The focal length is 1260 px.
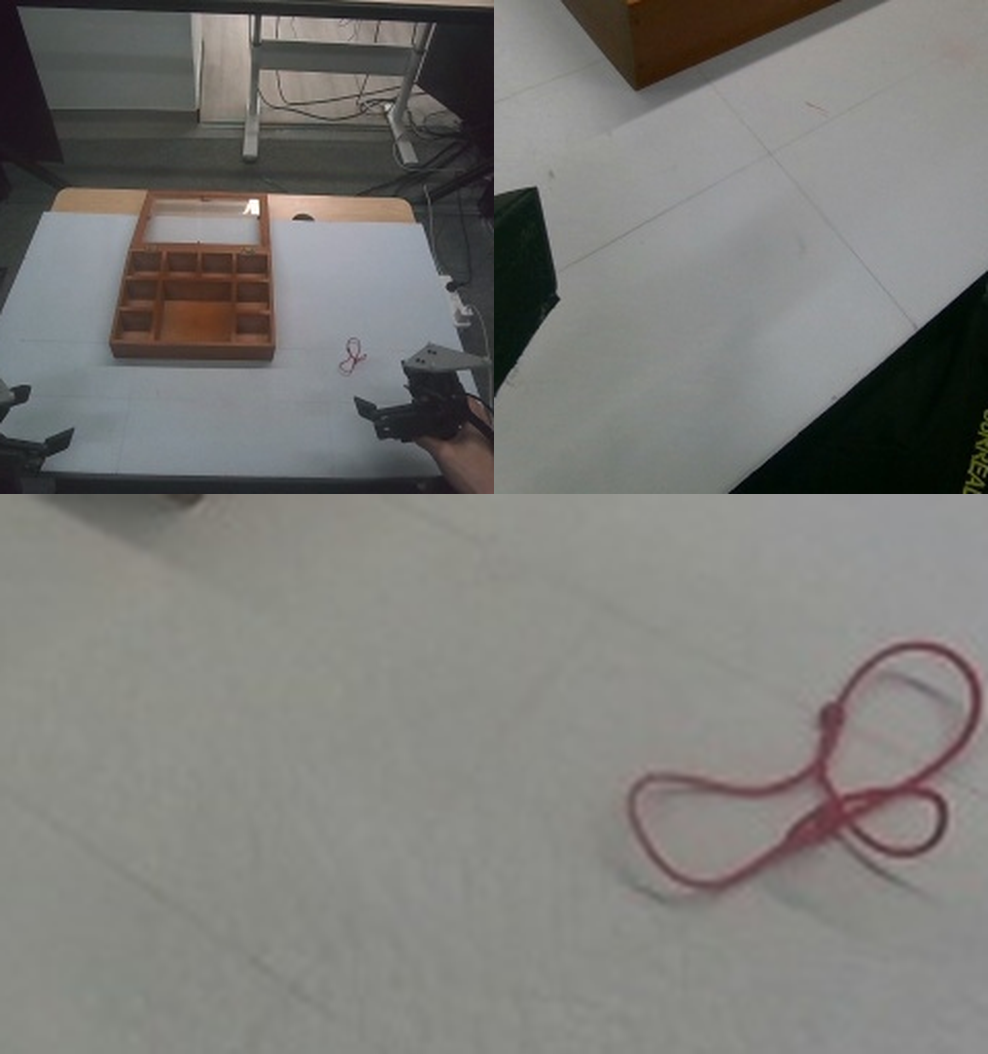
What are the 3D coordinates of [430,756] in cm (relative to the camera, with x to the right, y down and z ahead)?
(-1.1, -0.3, 22.1)

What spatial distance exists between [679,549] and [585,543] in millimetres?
18

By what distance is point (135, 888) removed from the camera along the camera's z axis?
0.209m

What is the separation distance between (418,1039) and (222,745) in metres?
0.066

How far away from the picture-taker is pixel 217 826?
0.214 metres

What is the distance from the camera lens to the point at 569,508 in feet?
0.824

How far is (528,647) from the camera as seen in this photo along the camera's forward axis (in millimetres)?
233

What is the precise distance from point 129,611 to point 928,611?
0.488 feet

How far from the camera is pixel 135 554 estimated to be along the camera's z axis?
9.74 inches

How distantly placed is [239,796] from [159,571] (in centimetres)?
5.5

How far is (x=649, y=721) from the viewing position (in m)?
0.224

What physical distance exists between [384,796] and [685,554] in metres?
0.077

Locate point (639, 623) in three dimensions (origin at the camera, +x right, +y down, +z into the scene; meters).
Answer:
(0.026, -0.027, 0.235)

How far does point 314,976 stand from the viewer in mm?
199

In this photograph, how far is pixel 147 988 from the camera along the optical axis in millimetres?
199

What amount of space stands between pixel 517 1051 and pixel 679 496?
118 millimetres

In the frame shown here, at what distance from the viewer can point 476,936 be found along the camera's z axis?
0.202 meters

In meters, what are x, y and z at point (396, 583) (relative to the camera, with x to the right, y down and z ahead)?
(-0.019, -0.036, 0.242)
